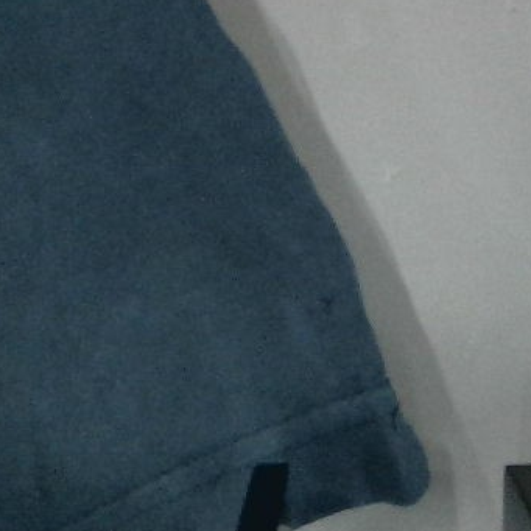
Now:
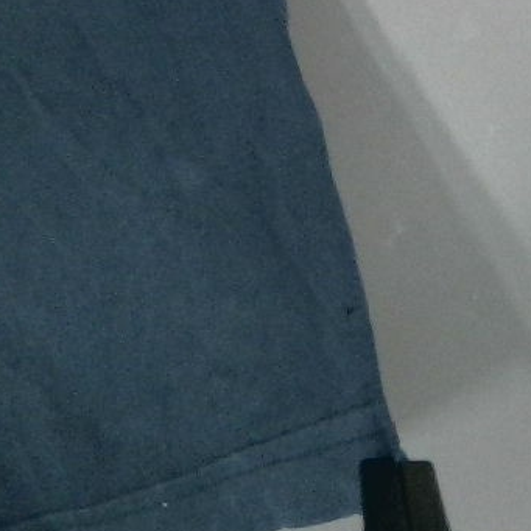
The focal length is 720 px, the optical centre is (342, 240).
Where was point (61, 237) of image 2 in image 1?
out of view
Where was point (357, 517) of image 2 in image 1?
out of view
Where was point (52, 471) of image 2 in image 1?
out of view
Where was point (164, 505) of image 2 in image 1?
out of view
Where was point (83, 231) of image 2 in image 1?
out of view
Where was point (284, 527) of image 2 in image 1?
out of view
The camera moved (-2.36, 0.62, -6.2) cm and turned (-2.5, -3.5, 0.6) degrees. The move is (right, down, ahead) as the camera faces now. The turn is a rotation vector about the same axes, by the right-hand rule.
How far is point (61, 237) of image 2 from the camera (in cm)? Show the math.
Same point in image 1: out of view, so can't triangulate
Depth by eye ~ 21.8 cm
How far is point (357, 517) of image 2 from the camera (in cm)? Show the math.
Same point in image 1: out of view, so can't triangulate
Depth by eye ~ 20.5 cm
